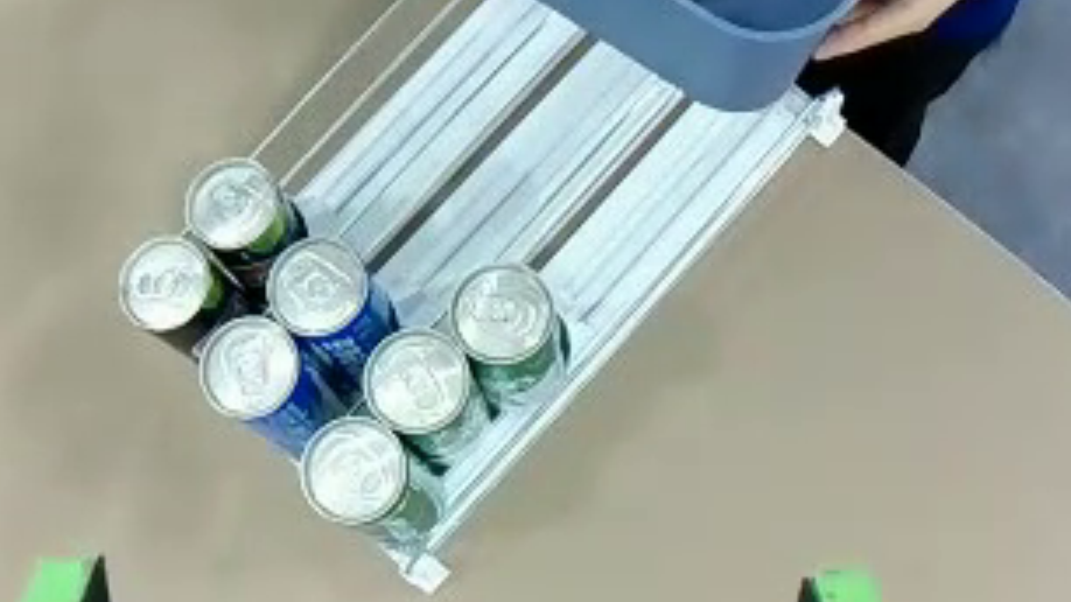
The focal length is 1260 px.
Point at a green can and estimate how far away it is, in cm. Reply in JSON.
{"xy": [509, 320], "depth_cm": 60.6}
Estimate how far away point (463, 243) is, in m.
0.764
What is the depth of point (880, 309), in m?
0.718
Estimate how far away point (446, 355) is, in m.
0.603
